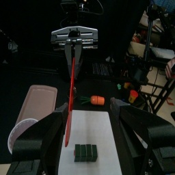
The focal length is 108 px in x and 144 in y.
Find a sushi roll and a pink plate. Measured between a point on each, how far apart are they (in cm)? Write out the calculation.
Sushi roll: at (85, 152), depth ≈ 40.0 cm
Pink plate: at (38, 106), depth ≈ 50.9 cm
Difference across the image ≈ 25.3 cm
Depth difference = 50.9 − 40.0 = 10.9 cm
Distance = √(difference across the image² + depth difference²) = √(25.3² + 10.9²) = 27.5 cm
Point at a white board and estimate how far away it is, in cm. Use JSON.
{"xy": [95, 126], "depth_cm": 51.5}
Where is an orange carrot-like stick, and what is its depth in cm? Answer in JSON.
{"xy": [95, 100], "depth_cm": 57.0}
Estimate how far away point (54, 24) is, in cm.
65.4
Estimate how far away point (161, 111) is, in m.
1.757
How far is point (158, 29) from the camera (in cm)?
84.1
